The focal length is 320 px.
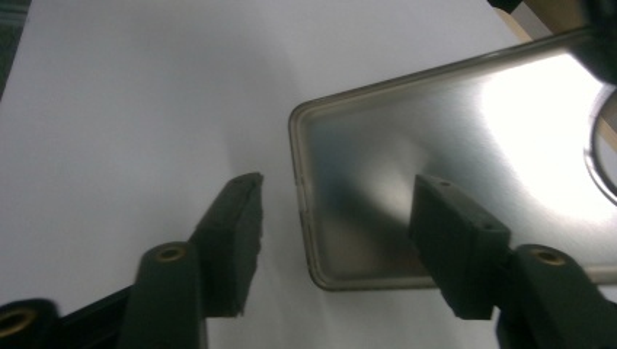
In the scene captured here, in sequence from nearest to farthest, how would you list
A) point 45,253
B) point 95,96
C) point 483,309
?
1. point 483,309
2. point 45,253
3. point 95,96

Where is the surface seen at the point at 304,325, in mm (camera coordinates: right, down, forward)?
(-2, 68, 142)

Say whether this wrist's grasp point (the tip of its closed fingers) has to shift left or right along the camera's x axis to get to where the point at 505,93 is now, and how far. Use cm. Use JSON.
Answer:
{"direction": "right", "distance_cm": 5.2}

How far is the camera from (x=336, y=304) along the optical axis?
0.498ft

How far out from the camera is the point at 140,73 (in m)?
0.190

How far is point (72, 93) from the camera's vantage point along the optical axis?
0.169 meters

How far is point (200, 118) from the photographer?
0.612 feet

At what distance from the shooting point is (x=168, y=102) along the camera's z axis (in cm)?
18.5

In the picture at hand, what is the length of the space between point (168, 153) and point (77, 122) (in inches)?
1.85

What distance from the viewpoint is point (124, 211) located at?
145 mm

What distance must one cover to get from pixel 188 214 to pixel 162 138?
0.156 feet

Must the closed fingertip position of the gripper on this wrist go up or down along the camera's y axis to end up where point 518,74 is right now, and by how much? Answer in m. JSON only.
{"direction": "up", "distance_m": 0.041}

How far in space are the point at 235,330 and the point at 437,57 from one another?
307 mm

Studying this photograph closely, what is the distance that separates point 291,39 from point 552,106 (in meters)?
0.194

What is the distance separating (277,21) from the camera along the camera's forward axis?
0.264 metres

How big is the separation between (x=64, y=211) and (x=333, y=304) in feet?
0.421

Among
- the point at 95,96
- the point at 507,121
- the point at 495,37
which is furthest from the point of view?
the point at 495,37

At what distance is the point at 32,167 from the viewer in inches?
5.62

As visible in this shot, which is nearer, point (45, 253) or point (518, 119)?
point (518, 119)

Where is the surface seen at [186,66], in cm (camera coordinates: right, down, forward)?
(-7.9, -7.1, 20.5)

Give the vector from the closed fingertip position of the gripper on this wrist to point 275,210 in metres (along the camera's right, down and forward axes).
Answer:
(-0.026, 0.012, 0.057)

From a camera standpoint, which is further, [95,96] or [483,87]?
[95,96]

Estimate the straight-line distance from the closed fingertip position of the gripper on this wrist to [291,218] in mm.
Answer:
63

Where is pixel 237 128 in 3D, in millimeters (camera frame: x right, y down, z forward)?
(-42, -28, 191)

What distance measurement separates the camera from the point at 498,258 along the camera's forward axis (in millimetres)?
69

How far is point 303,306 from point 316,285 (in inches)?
0.46

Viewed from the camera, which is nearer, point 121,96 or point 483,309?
point 483,309
